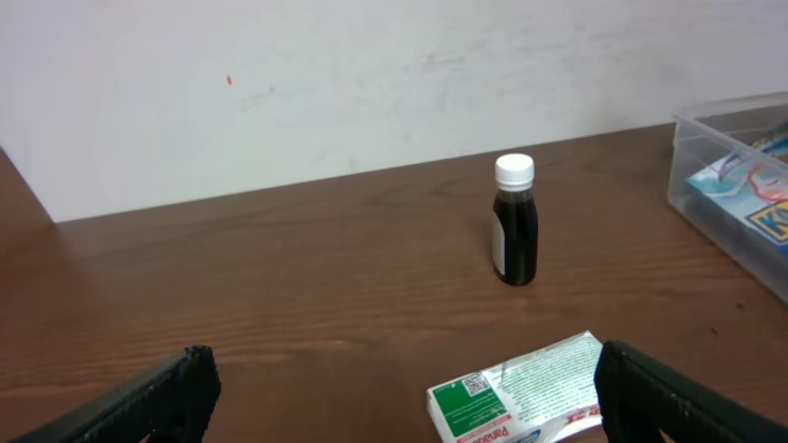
### Which word, left or right, makes 'the bottle at (515,227) is not to the ___ of the gripper' false from the camera's view?
Right.

### If the gripper is at the image centre, which way, right or left, must it move in the image to get away from the container at (740,217)?
Left.

